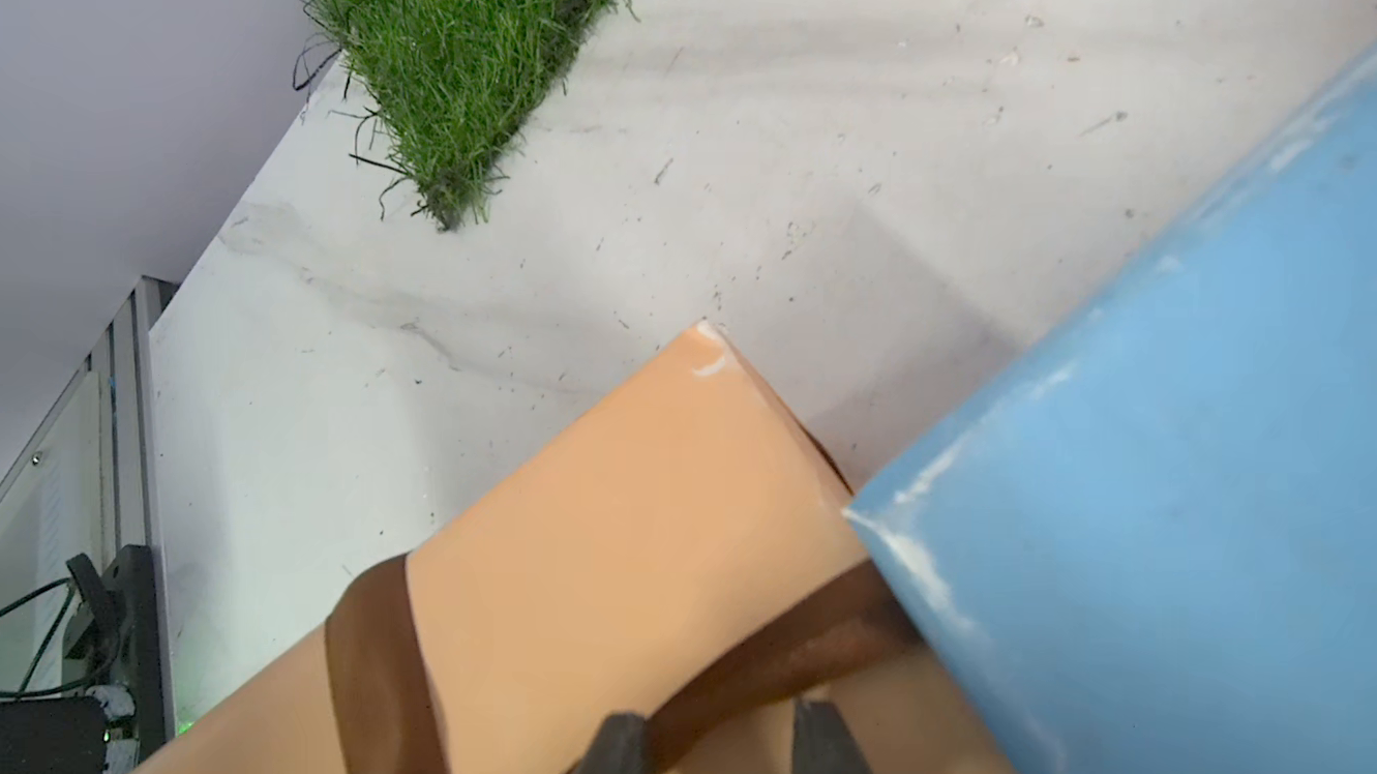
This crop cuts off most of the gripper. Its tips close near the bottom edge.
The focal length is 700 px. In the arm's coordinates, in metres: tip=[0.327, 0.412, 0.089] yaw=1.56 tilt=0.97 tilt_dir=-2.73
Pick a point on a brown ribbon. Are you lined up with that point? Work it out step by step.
Brown ribbon: pixel (845, 626)
Spot straight below the gripper: (737, 744)
Offset right in the picture ≈ 0.017 m
Offset up in the picture ≈ 0.014 m
Picture right, in the arm's axes = (cos(yaw), sin(yaw)) = (cos(1.56), sin(1.56)) = (0.011, 1.000)
Picture up, in the arm's axes = (-sin(yaw), cos(yaw)) = (-1.000, 0.011)
Move = offset right * picture right + offset up * picture up = 0.017 * (0.011, 1.000) + 0.014 * (-1.000, 0.011) = (-0.014, 0.017) m
Target = tip + move = (0.327, 0.412) + (-0.014, 0.017) = (0.313, 0.429) m
Distance to move = sqrt((-0.014)^2 + 0.017^2) = 0.022 m
Lined up (within 0.02 m)? 0.022 >= 0.02, so no
